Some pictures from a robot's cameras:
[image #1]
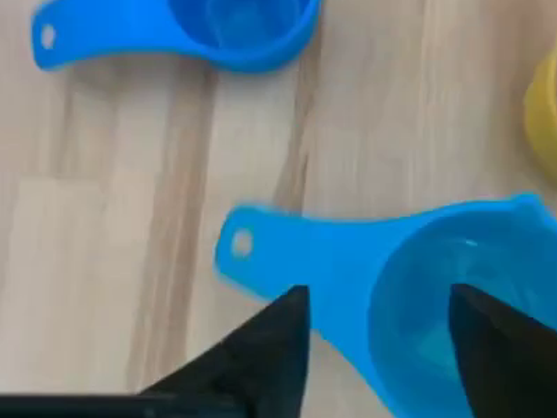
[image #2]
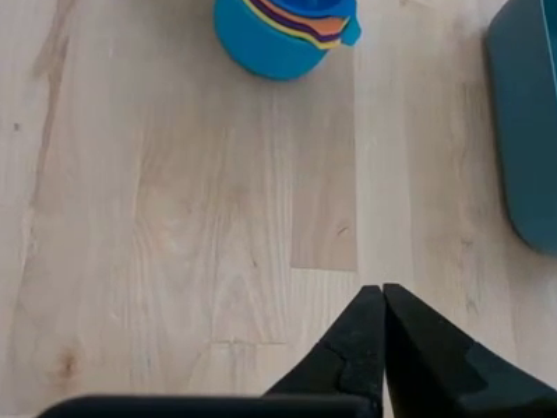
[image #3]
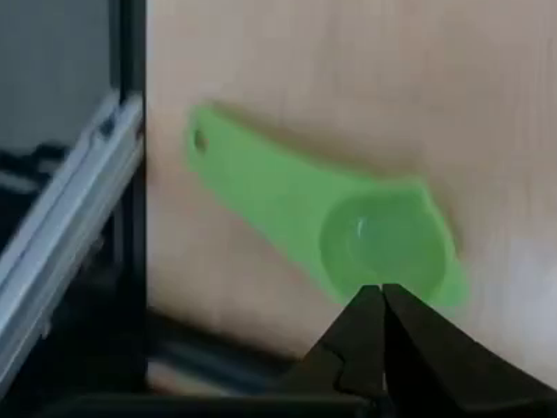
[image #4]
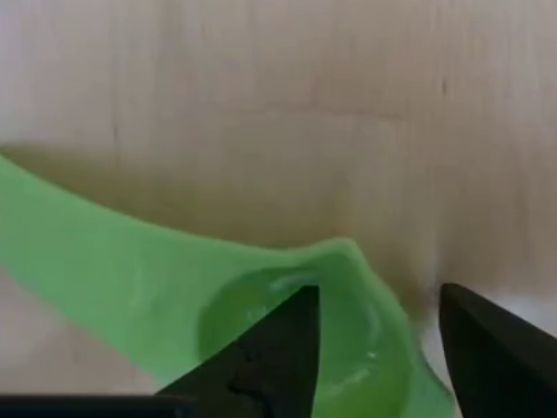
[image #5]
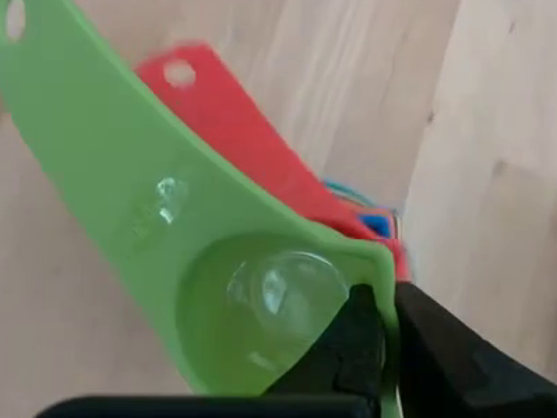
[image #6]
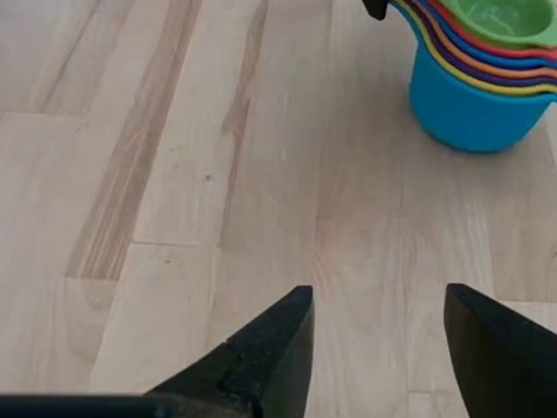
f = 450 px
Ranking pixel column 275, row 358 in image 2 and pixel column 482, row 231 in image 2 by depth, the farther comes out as pixel column 482, row 231 in image 2.
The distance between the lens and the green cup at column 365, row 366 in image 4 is 11.3 cm.
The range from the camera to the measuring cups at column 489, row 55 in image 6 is 21.6 cm.
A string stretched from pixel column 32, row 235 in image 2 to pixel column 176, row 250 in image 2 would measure 6.9 cm.
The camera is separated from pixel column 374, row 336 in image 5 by 7.4 cm.
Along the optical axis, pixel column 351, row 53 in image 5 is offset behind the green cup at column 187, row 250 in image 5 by 13.8 cm.
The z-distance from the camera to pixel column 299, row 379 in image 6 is 8.3 cm.
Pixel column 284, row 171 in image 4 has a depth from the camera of 11.4 cm.
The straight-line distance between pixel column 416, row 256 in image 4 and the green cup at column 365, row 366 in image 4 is 3.2 cm.
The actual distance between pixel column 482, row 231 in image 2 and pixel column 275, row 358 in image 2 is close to 19.9 cm.
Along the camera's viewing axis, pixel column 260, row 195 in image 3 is 20.3 cm out.
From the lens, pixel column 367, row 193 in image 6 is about 24.8 cm away.
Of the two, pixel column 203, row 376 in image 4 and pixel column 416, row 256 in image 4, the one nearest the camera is pixel column 203, row 376 in image 4.
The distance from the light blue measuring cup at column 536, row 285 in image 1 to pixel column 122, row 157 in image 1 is 19.5 cm.
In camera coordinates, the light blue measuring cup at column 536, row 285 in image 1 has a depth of 16.4 cm.
